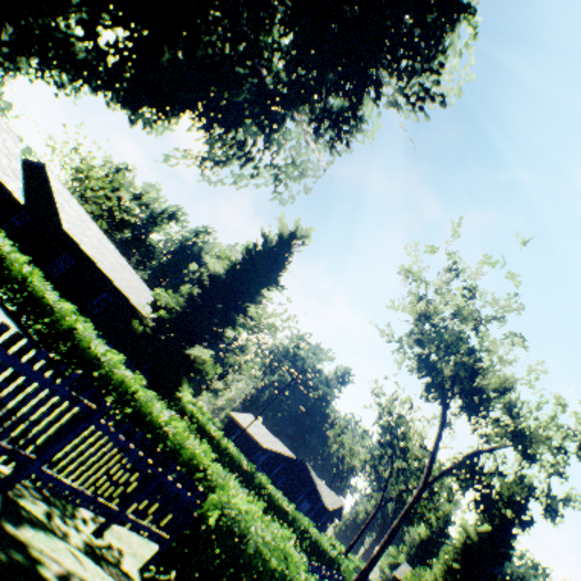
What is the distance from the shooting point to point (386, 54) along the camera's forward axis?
646 inches

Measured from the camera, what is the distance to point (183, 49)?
20518mm

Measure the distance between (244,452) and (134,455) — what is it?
70548 mm

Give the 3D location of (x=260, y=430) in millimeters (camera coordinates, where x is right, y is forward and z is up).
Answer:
(-4351, 78190, -22044)

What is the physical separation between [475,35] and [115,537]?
1725 centimetres

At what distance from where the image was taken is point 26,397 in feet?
18.6

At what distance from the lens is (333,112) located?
15947mm

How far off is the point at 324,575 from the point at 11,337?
26592mm

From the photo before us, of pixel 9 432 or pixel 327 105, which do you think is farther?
pixel 327 105

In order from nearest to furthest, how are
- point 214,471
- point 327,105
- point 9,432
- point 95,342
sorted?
point 9,432
point 327,105
point 214,471
point 95,342

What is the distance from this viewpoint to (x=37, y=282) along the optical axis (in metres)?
25.1

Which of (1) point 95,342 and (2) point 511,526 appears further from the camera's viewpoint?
(2) point 511,526

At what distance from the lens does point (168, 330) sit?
139ft

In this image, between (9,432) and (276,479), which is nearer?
(9,432)

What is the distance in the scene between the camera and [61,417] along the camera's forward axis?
6.20m

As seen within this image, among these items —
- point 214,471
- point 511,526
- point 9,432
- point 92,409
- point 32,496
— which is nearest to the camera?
point 9,432

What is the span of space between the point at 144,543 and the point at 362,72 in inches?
580

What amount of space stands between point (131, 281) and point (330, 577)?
27.9 metres

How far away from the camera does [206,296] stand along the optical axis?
4203 cm

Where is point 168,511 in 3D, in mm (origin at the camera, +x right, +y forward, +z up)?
(-2204, 9470, -4112)

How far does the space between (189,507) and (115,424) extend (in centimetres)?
395

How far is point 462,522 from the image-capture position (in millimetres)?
36849

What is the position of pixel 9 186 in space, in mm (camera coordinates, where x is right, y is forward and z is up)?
(-11811, 22787, 4467)
